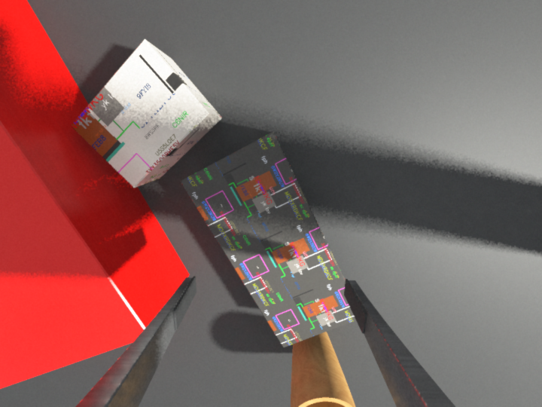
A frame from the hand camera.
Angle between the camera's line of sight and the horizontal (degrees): 74
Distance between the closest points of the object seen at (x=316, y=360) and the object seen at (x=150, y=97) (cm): 19.7
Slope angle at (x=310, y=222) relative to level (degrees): 1
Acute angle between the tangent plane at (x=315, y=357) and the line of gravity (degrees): 6
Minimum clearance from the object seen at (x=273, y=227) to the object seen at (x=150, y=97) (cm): 1.9
